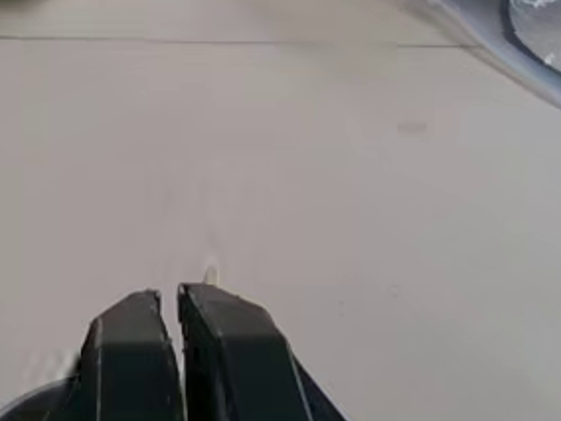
The camera is separated from the spot at pixel (384, 58) by 41.7 centimeters.
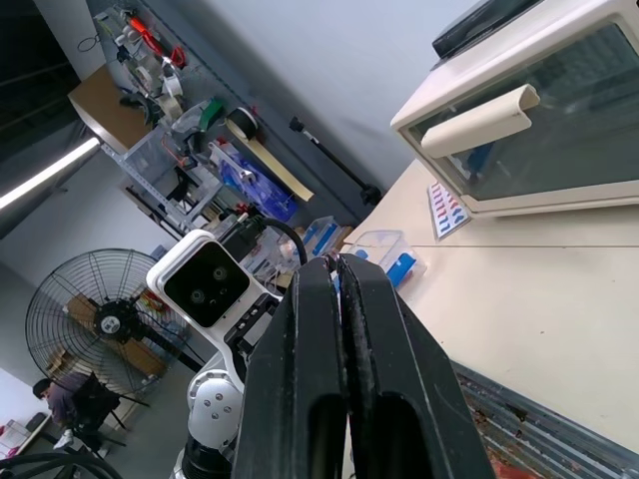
The camera is separated from the spot at pixel (441, 277) by 53.9 centimeters.
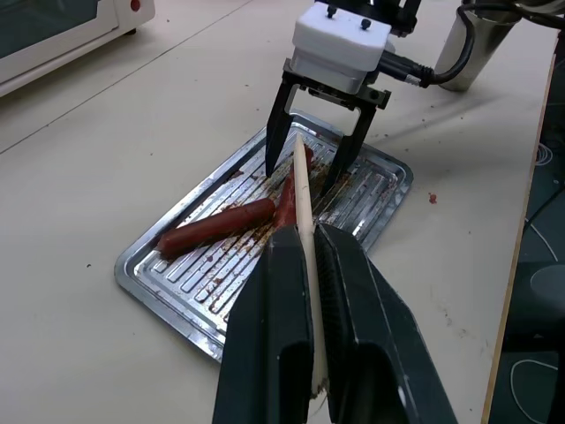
The camera is separated from the spot at pixel (137, 354) by 19.9 centimeters.
